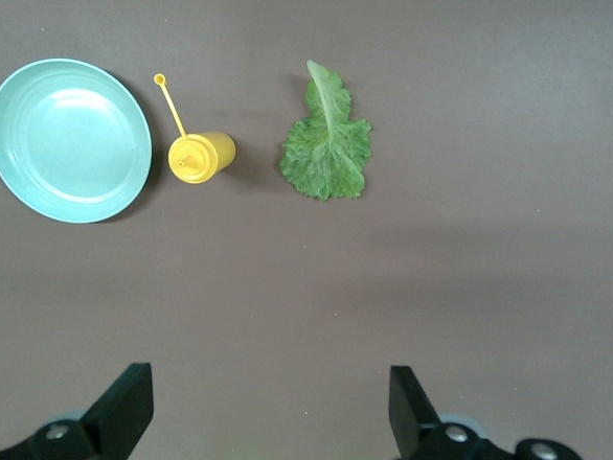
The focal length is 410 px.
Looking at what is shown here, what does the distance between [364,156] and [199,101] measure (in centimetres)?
22.1

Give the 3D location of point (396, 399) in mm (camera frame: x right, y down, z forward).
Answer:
(31, 58, 137)

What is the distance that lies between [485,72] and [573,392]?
0.501 m

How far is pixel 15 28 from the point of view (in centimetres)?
47.7

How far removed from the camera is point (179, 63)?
492 mm

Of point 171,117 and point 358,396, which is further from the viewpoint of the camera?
point 358,396

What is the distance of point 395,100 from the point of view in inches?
20.16

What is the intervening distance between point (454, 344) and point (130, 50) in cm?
59.3

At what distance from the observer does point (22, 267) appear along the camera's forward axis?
548mm

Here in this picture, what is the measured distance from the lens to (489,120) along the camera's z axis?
0.522m

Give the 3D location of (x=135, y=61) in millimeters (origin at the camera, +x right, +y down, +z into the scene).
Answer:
(-210, -208, 490)

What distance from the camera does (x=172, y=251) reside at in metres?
0.550

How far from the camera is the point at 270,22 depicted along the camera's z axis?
0.485 meters

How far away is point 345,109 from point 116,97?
11.04 inches

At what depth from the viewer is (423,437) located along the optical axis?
112 millimetres

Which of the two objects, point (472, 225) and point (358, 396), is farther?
point (358, 396)

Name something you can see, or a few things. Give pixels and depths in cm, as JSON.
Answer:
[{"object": "bottle", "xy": [203, 155], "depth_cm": 37.6}, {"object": "lettuce", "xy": [328, 146], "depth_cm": 50.3}, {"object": "mint plate", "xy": [67, 140], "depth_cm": 50.5}]

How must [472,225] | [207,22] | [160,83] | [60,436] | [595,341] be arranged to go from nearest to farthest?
[60,436], [160,83], [207,22], [472,225], [595,341]
